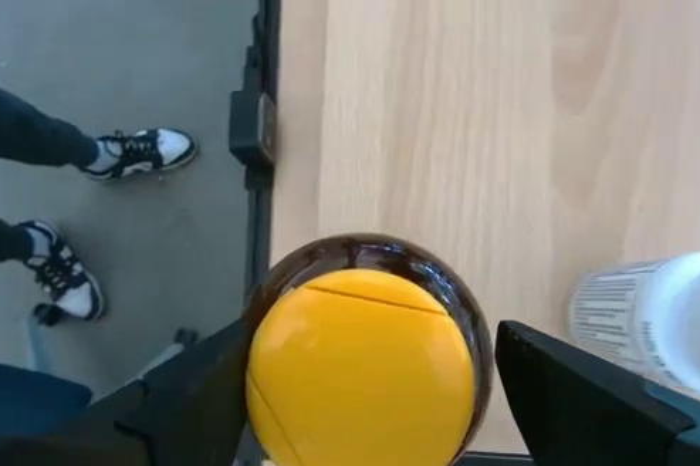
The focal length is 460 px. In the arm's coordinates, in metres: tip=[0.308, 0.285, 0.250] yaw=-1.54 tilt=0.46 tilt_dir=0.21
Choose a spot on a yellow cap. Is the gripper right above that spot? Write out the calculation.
Yellow cap: at (361, 370)
Where the gripper would land: (382, 336)
Gap right in the picture ≈ -0.004 m
Gap up in the picture ≈ -0.004 m
Picture right, in the arm's axes = (cos(yaw), sin(yaw)) = (cos(-1.54), sin(-1.54)) = (0.031, -1.000)
Picture up, in the arm's axes = (-sin(yaw), cos(yaw)) = (1.000, 0.031)
Move = gap right * picture right + gap up * picture up = -0.004 * (0.031, -1.000) + (-0.004) * (1.000, 0.031) = (-0.004, 0.004) m
New position = tip + move = (0.308, 0.285) + (-0.004, 0.004) = (0.304, 0.289) m
Length of the move = sqrt((-0.004)^2 + 0.004^2) = 0.006 m
Lined up (within 0.02 m)? 0.006 < 0.02, so yes
